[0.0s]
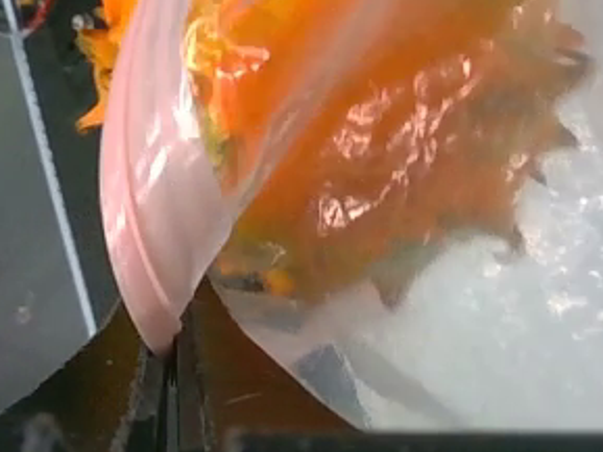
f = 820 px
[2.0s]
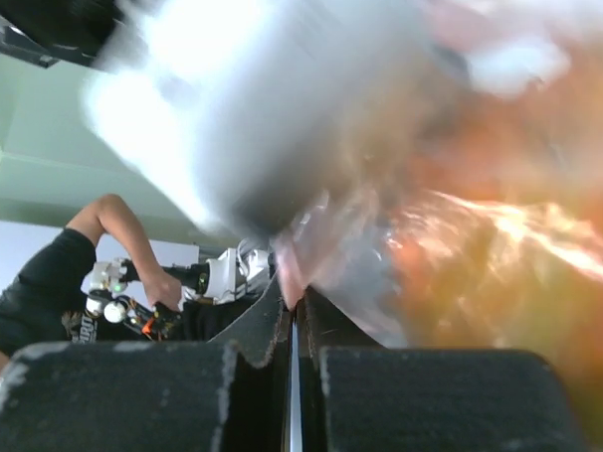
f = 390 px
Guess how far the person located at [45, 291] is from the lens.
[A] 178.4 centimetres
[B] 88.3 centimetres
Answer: B
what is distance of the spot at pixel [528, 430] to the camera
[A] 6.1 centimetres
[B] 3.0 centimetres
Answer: B
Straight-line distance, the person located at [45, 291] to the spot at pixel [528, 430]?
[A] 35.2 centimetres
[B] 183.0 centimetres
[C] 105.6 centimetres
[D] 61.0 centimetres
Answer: C
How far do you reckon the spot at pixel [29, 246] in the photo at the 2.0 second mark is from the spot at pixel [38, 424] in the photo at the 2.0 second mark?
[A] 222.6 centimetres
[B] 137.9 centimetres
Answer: A
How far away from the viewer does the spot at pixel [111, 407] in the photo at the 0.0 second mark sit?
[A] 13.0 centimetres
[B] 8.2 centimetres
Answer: B
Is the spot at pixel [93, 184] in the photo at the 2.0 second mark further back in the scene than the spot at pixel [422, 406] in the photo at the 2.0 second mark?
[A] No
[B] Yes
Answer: B
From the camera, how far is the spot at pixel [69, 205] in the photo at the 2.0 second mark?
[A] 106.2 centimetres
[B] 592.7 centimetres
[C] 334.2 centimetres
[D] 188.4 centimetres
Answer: D
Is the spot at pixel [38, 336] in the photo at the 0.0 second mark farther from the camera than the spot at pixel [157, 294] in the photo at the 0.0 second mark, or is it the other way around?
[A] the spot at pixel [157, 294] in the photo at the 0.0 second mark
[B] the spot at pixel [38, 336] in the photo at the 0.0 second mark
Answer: B
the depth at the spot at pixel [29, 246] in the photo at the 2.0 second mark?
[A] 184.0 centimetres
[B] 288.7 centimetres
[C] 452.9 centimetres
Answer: A
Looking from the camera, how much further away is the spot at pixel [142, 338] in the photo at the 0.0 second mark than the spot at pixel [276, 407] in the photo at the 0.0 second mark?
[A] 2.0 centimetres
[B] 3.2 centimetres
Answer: A
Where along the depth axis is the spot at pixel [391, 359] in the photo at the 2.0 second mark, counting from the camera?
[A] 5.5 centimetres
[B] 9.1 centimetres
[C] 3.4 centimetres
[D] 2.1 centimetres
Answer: C
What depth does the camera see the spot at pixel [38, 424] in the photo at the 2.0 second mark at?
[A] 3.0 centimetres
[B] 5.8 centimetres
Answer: A
